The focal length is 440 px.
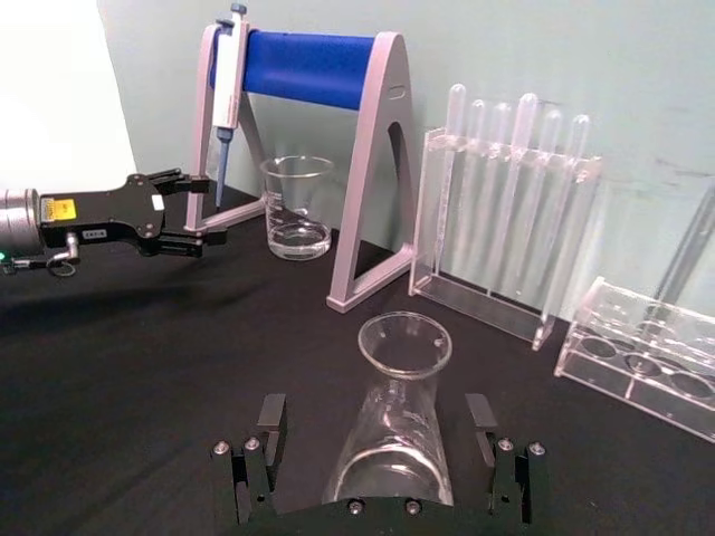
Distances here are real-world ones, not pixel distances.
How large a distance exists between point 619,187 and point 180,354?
0.435 m

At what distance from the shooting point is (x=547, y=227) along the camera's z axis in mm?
454

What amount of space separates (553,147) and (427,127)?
6.55 inches

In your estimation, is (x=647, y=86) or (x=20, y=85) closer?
(x=647, y=86)

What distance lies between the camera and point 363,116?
1.380 feet

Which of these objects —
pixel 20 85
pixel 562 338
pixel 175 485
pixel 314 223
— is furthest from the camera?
pixel 20 85

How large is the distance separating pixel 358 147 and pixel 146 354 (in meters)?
0.282

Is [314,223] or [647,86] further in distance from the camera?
[314,223]

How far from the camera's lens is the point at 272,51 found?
49.2cm

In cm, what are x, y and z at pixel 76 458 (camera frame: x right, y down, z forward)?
(-20.1, 13.7, 31.4)

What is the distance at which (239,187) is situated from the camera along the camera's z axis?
804 millimetres

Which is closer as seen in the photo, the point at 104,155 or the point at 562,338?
the point at 562,338

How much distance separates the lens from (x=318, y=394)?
0.375 m

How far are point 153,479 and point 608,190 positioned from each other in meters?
0.447

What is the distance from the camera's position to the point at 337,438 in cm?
33.6

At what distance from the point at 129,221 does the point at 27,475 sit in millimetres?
204

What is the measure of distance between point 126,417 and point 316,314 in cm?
20.2

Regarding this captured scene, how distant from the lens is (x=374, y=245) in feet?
2.055

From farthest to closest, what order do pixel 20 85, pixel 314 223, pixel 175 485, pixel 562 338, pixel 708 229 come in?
1. pixel 20 85
2. pixel 314 223
3. pixel 562 338
4. pixel 708 229
5. pixel 175 485

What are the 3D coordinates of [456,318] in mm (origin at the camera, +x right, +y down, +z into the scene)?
(110, 54, 475)

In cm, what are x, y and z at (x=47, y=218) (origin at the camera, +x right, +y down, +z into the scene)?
(-25.5, -4.2, 36.1)

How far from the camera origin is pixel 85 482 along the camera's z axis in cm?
29.8

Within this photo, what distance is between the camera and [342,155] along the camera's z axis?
0.613 metres
